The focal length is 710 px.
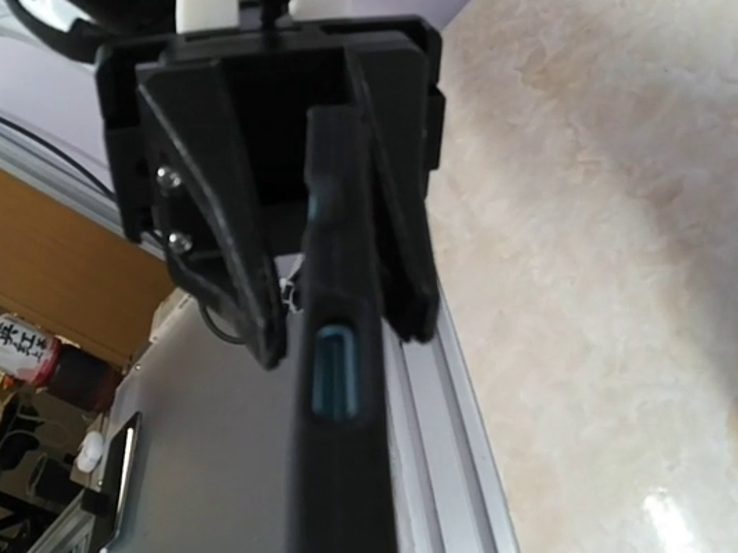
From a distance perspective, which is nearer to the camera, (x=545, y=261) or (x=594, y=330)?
(x=594, y=330)

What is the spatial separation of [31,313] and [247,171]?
5.095 ft

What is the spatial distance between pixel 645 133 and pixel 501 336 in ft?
0.44

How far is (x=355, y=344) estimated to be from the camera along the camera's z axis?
9.8 cm

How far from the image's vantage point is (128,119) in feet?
0.64

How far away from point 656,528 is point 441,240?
261 millimetres

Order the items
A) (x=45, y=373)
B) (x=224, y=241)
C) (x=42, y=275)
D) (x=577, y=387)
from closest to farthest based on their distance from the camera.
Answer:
1. (x=224, y=241)
2. (x=577, y=387)
3. (x=45, y=373)
4. (x=42, y=275)

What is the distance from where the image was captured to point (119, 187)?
8.05 inches

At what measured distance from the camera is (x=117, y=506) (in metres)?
0.68

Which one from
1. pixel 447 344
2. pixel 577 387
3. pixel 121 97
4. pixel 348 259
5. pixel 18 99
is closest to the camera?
pixel 348 259

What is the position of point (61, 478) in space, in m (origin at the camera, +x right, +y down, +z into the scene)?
(-1.467, 0.968, 3.130)

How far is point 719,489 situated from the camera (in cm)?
23.9

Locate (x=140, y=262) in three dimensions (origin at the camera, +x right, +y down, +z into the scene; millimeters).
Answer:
(-500, -32, 1504)

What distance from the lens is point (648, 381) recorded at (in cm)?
28.9

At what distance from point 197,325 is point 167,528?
259 mm

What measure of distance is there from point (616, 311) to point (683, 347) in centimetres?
4.5

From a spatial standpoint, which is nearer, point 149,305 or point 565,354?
point 565,354

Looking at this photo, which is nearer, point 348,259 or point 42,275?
point 348,259

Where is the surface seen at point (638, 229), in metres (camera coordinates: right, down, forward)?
(0.133, -0.023, 0.337)

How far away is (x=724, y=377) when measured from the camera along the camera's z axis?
26.1cm

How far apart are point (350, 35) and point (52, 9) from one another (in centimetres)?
20.4

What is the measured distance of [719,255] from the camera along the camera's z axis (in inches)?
11.44

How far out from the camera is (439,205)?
0.50 metres
